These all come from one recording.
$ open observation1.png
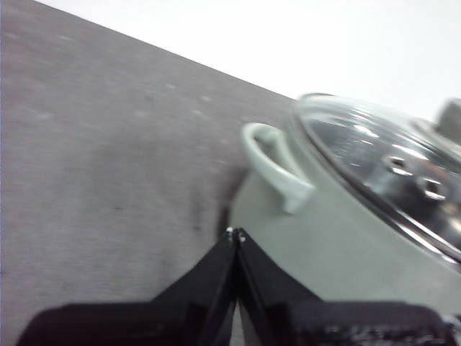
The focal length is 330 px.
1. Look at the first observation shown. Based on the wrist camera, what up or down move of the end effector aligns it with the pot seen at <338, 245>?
Relative to where the jaws point in the wrist view, the pot seen at <338, 245> is 1.5 in down.
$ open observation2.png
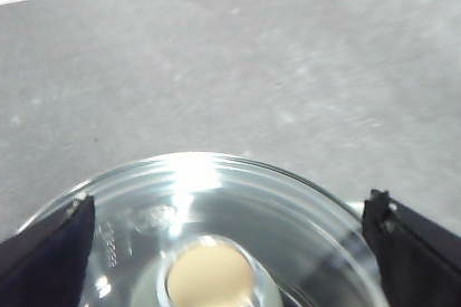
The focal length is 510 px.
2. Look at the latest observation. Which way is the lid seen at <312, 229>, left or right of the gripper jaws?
Relative to the end effector, the lid seen at <312, 229> falls on the right.
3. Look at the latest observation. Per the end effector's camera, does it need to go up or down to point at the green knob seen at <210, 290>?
For pointing at the green knob seen at <210, 290>, the required shift in the wrist image is down.
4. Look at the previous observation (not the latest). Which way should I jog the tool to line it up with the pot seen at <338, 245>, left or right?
To line up with the pot seen at <338, 245>, the gripper must shift right.
